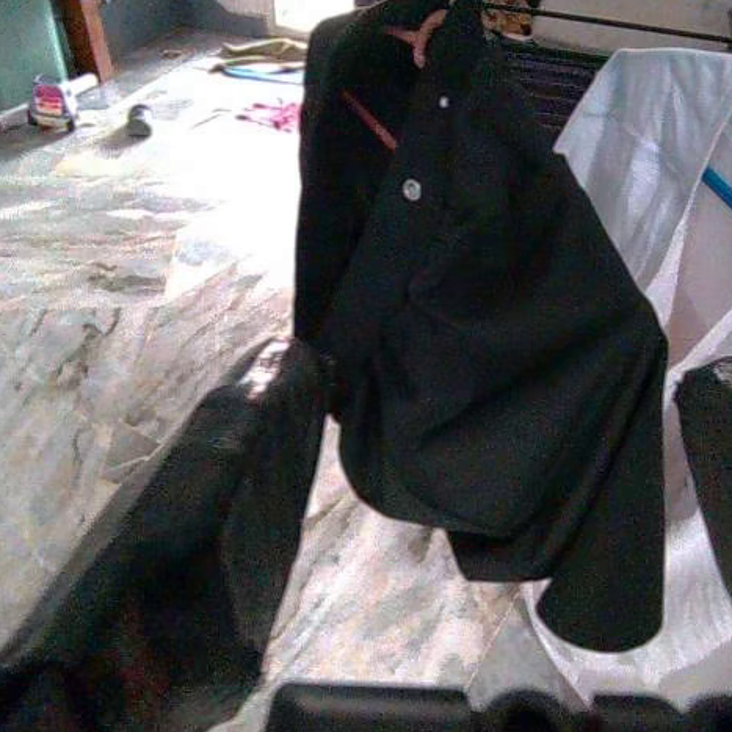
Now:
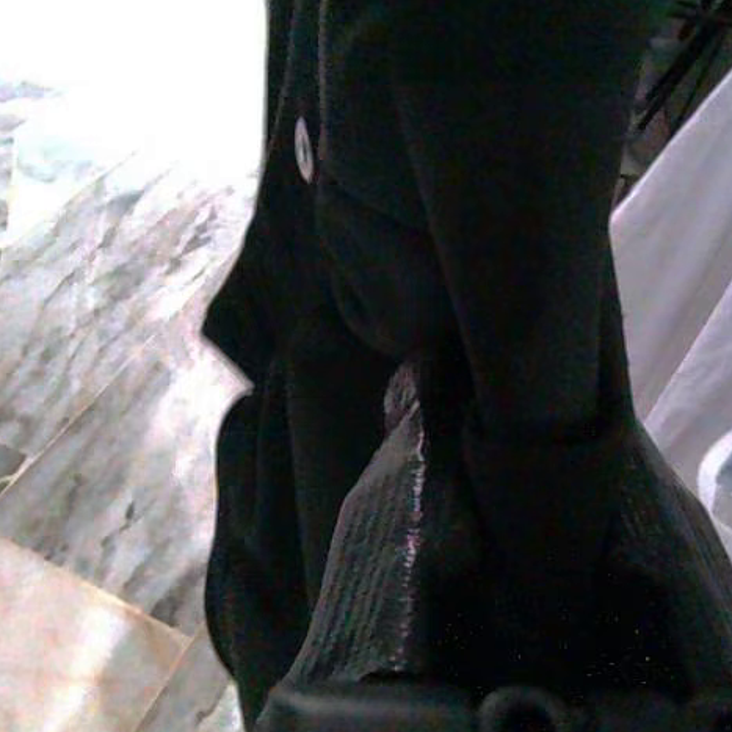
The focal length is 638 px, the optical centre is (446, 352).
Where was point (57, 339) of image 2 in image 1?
[190, 368]
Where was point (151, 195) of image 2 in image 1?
[269, 277]
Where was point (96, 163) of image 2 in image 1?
[232, 254]
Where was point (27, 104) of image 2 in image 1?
[188, 214]
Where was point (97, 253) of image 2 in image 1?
[226, 313]
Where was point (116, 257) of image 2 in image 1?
[239, 317]
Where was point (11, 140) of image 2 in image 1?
[174, 237]
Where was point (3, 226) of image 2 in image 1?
[162, 292]
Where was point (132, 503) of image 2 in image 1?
hidden
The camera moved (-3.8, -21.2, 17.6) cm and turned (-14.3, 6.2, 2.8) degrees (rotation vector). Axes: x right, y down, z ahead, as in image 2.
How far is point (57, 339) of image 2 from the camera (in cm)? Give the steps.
In image 1: (190, 368)
Lens distortion: small
Corrected for the turn = (190, 368) rotated by (14.3, -6.2, -2.8) degrees = (95, 218)
Shift in y = 218 − 339 = -121 px
Pixels from centre = 218 − 352 = -134 px
Depth = (focal length × move down − pixels from centre × move ahead) ÷ shift = (638 × (-21.2) − (-134) × 17.6) ÷ (-121) = (-13525.6 − (-2358.4)) ÷ (-121) = -11167.2 ÷ (-121) = 92.3 cm
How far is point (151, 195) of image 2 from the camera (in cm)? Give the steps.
In image 1: (269, 277)
Lens distortion: small
Corrected for the turn = (269, 277) rotated by (14.3, -6.2, -2.8) degrees = (170, 112)
Shift in y = 112 − 195 = -83 px
Pixels from centre = 112 − 352 = -240 px
Depth = (focal length × move down − pixels from centre × move ahead) ÷ shift = (638 × (-21.2) − (-240) × 17.6) ÷ (-83) = (-13525.6 − (-4224)) ÷ (-83) = -9301.6 ÷ (-83) = 112.1 cm
